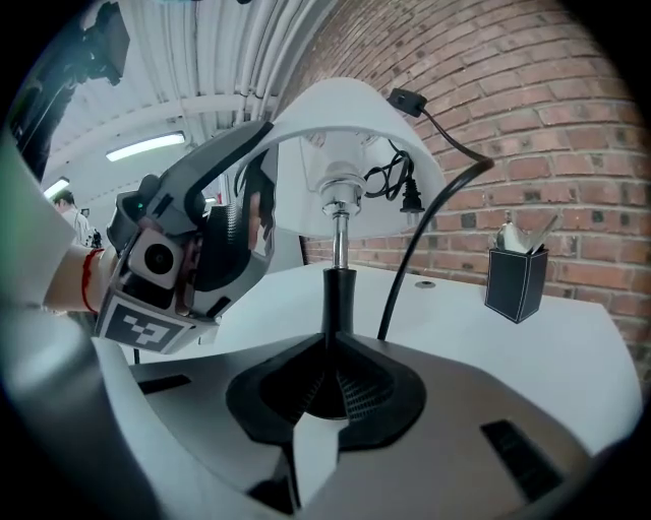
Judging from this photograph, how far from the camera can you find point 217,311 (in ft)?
0.284

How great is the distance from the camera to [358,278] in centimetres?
57.1

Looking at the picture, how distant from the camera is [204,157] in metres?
0.075

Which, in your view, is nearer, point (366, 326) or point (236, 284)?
point (236, 284)

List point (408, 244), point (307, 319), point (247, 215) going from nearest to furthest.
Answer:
1. point (247, 215)
2. point (307, 319)
3. point (408, 244)

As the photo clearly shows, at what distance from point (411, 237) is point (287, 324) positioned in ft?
1.564

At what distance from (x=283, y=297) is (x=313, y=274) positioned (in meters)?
0.252

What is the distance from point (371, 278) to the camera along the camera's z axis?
1.790 ft

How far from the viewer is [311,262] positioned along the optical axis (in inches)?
50.50

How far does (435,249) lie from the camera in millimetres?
429

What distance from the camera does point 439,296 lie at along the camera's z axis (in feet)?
1.067

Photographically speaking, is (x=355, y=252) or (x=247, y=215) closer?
(x=247, y=215)

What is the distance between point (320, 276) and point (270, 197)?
0.593m

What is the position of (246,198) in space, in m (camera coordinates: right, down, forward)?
(-0.050, -0.037, 0.086)

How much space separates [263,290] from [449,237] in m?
0.689

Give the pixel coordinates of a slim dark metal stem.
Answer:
(335, 296)

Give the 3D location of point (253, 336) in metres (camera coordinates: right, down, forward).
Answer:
(-0.158, 0.170, 0.293)

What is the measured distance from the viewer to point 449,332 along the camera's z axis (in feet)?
0.671
